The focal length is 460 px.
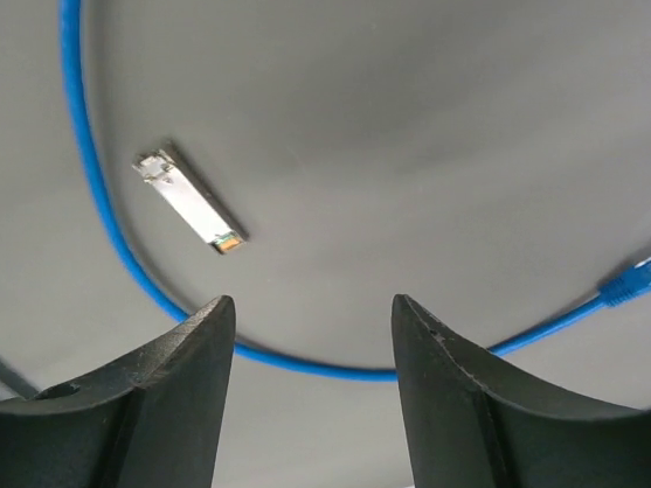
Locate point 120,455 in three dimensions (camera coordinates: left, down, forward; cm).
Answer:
(2.8, 2.9, 6.2)

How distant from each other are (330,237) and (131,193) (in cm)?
8.8

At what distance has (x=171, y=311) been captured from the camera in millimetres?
223

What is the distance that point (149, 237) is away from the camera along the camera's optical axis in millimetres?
205

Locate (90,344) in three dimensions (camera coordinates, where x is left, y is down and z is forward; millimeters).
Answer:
(127, 55, 245)

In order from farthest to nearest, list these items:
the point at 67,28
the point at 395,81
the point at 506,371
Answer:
the point at 395,81 > the point at 67,28 > the point at 506,371

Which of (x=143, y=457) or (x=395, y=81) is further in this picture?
(x=395, y=81)

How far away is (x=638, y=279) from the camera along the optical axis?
8.81 inches

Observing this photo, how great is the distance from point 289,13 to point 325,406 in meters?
0.227

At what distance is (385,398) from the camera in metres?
0.289

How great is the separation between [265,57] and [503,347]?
20.1cm

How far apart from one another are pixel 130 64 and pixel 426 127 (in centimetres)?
11.2

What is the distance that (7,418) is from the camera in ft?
0.132

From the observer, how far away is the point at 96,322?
235 mm

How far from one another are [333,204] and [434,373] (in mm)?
114

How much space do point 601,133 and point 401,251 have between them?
96mm

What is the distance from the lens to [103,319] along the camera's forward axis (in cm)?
23.4

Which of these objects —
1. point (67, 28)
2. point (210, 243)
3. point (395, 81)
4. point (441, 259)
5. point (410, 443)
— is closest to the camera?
point (410, 443)

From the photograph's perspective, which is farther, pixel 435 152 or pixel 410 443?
pixel 435 152

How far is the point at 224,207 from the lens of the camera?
0.198 m

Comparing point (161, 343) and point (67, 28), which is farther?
point (67, 28)

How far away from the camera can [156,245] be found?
0.208 m

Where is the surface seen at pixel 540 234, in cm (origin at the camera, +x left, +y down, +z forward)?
(-10.2, -0.5, 21.6)
